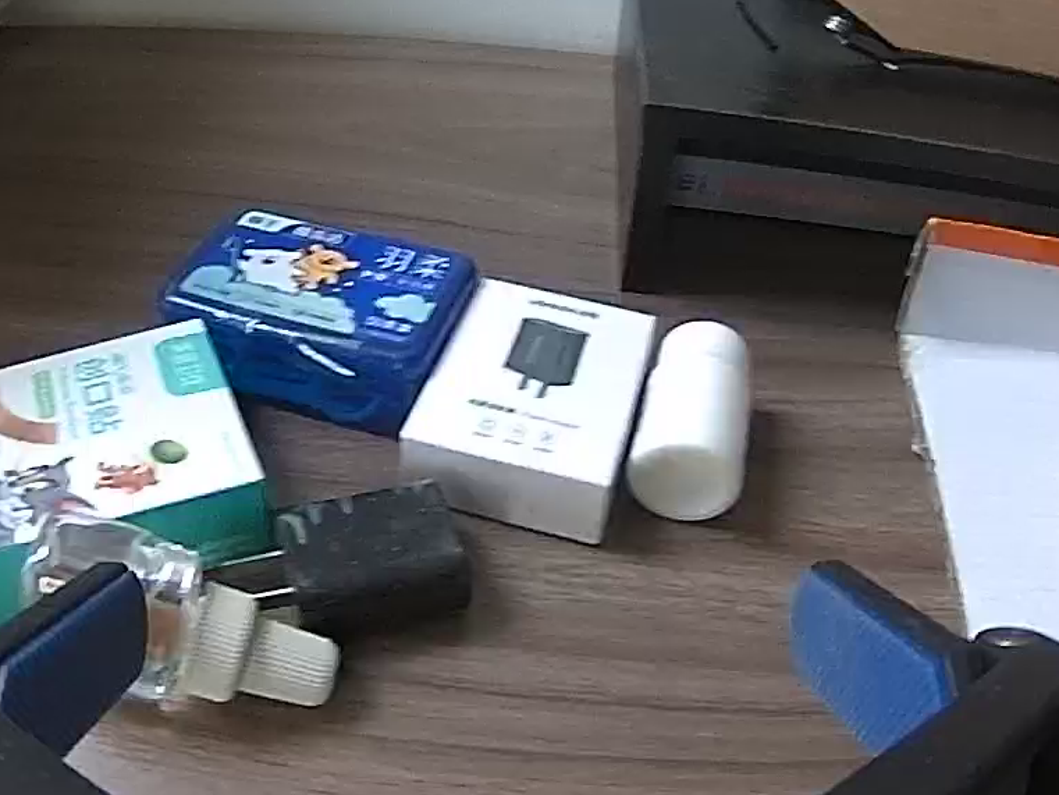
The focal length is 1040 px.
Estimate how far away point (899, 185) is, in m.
0.38
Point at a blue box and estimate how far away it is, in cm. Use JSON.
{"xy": [326, 312], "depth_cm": 30.5}
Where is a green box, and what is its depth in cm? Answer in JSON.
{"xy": [68, 458], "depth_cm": 25.6}
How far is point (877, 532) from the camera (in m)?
0.29
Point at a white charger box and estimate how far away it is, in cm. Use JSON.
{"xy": [535, 410], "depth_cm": 28.6}
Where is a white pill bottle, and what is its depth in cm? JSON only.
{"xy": [695, 416], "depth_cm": 28.1}
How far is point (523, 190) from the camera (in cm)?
42.0
